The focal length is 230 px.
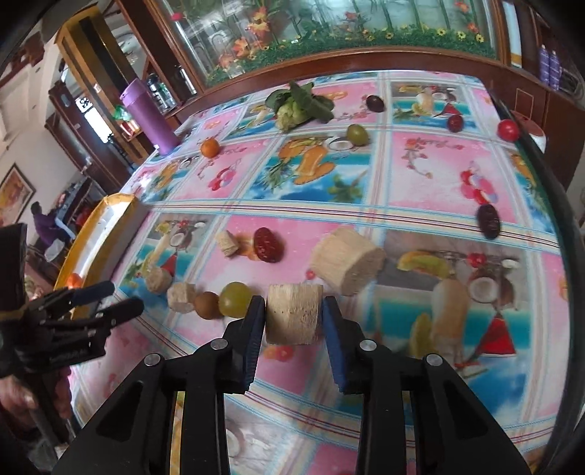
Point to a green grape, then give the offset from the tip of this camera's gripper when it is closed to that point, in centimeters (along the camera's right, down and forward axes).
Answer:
(236, 300), offset (-3.7, 0.1, 1.3)

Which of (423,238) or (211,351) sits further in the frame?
(423,238)

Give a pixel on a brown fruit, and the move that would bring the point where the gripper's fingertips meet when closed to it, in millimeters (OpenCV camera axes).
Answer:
[207,305], offset (-60, 7, 18)

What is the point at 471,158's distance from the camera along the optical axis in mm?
163

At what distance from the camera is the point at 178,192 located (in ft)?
0.990

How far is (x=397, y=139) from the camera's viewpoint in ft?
0.698

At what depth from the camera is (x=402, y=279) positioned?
130 millimetres

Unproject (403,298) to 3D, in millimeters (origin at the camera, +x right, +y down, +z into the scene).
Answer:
(70, 34, 123)

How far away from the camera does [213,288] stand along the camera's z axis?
0.582 feet

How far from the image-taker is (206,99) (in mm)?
1192

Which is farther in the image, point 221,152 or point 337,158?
point 221,152

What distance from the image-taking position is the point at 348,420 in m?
0.093

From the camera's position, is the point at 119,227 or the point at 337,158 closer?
the point at 337,158

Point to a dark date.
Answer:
[489, 221]

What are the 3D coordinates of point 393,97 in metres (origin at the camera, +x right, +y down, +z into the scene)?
(0.154, -0.221, 0.260)

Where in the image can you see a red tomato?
[508,130]

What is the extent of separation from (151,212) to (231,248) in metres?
0.216

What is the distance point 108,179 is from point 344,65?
3.971m

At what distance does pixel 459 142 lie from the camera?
18.0 centimetres

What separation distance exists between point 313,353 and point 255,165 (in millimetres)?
223

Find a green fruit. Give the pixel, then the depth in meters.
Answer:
(357, 134), 0.213 meters

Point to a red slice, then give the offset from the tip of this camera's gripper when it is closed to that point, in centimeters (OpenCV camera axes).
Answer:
(269, 245), offset (-1.7, -3.5, 3.5)
